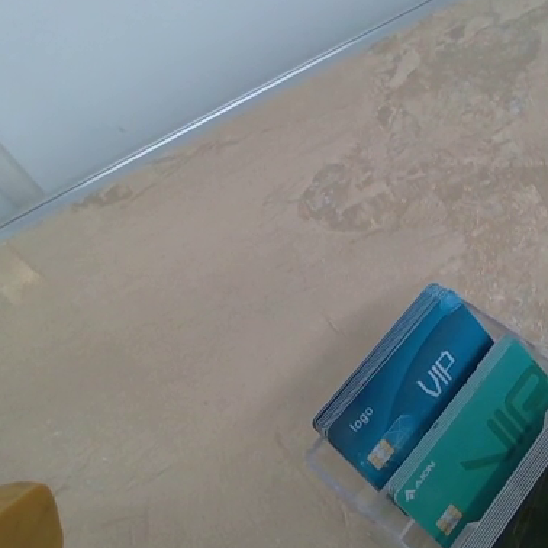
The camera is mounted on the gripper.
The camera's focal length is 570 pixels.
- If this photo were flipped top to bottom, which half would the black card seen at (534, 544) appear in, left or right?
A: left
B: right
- B: right
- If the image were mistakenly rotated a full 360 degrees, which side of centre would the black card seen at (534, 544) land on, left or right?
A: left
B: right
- B: right
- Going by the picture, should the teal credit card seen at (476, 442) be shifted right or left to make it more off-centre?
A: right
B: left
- A: right
